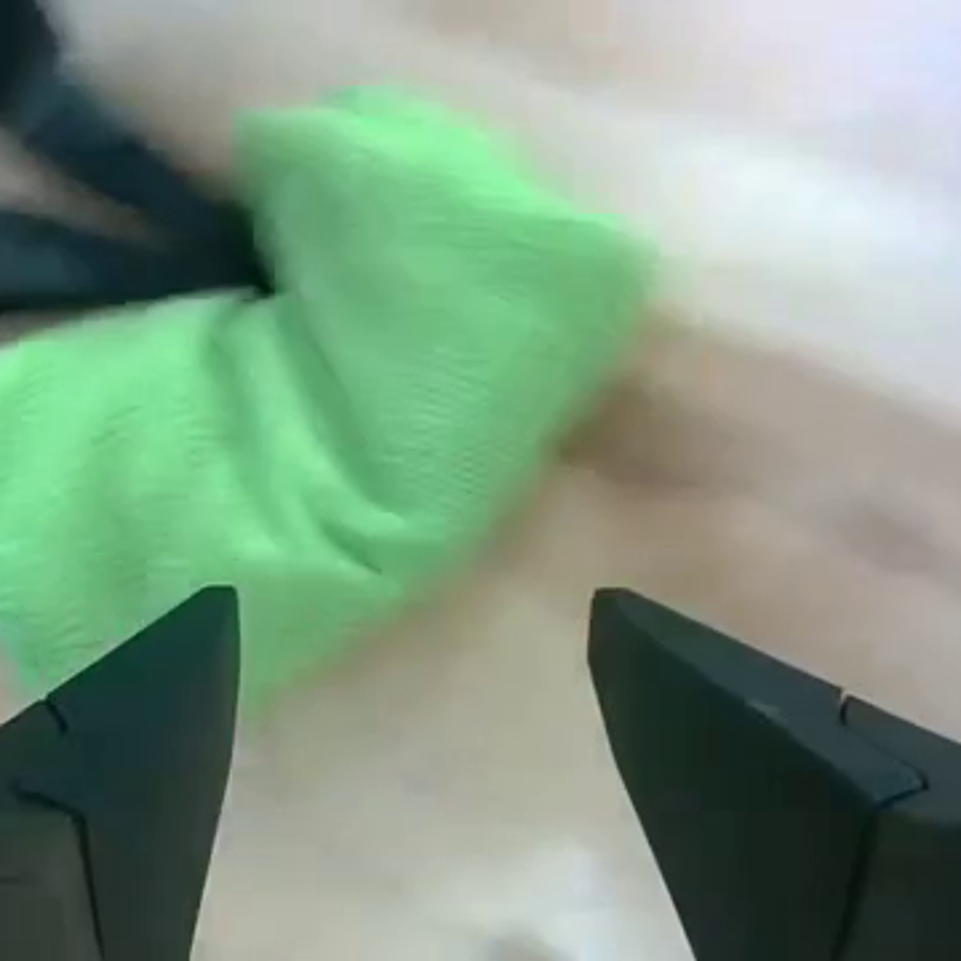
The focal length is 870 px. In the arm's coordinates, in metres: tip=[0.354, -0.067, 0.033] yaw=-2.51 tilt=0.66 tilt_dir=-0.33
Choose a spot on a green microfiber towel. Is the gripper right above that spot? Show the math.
Green microfiber towel: at (286, 444)
Going straight down, the gripper lands at: (521, 629)
Offset right in the image ≈ -0.028 m
Offset up in the image ≈ 0.028 m
Image right, in the arm's axes = (cos(yaw), sin(yaw)) = (cos(-2.51), sin(-2.51)) = (-0.807, -0.590)
Image up, in the arm's axes = (-sin(yaw), cos(yaw)) = (0.590, -0.807)
Move = offset right × image right + offset up × image up = -0.028 × (-0.807, -0.590) + 0.028 × (0.590, -0.807) = (0.039, -0.006) m
Target = tip + move = (0.354, -0.067) + (0.039, -0.006) = (0.393, -0.073) m
Length of the move = √(0.039² + (-0.006)²) = 0.039 m
Lined up (within 0.02 m)? 0.039 ≥ 0.02, so no
